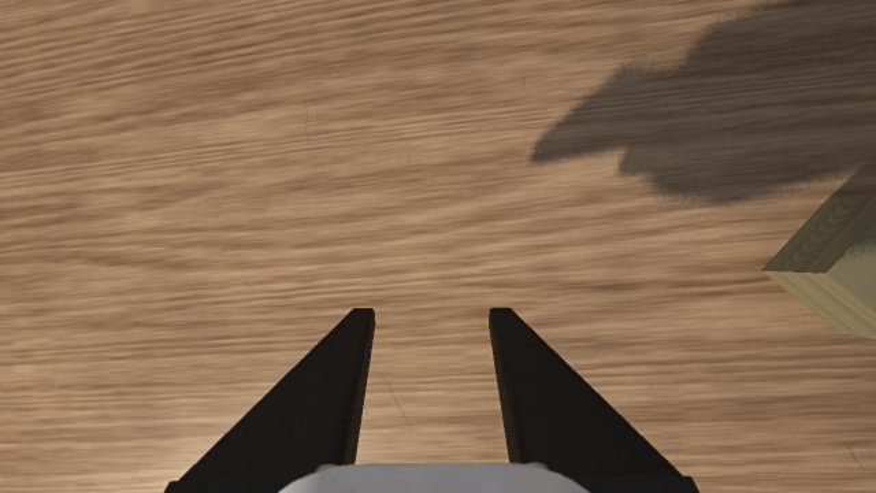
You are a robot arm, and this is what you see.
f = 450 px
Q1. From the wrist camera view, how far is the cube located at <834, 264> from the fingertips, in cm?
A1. 13.9 centimetres

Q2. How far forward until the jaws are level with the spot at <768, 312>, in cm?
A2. 3.8 centimetres

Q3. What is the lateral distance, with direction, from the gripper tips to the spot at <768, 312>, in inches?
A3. 5.6 inches to the right

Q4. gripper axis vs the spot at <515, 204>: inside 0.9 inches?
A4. no

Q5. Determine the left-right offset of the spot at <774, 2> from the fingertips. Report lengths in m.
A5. 0.149 metres to the right

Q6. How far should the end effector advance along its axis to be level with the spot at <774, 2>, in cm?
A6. 10.9 centimetres

